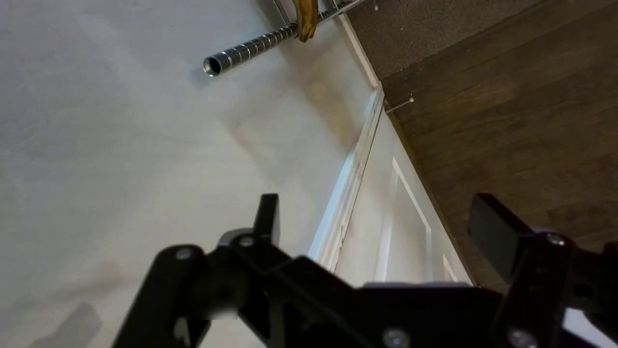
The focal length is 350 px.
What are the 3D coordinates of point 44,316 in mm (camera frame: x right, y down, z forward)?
(-161, 86, 213)

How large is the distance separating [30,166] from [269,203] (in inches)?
7.65

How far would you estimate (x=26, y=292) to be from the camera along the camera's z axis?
0.210 metres

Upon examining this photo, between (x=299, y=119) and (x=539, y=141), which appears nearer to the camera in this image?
(x=299, y=119)

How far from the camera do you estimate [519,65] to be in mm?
1244

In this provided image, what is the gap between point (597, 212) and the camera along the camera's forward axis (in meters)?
1.463

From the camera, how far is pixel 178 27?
17.40 inches

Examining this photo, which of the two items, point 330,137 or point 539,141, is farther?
point 539,141

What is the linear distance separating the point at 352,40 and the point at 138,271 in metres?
1.227

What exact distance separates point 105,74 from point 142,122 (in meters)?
0.050

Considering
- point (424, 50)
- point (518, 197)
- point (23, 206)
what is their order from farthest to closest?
point (518, 197) > point (424, 50) > point (23, 206)

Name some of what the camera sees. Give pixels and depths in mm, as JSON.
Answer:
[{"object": "post", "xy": [250, 49], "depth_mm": 513}]

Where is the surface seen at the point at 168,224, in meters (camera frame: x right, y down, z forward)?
(-0.127, 0.044, 0.314)

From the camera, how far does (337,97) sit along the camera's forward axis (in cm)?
91.0

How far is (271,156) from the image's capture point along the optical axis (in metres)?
0.513

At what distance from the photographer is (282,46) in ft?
2.338

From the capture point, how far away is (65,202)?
24.7 cm

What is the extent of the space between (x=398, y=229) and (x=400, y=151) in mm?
504
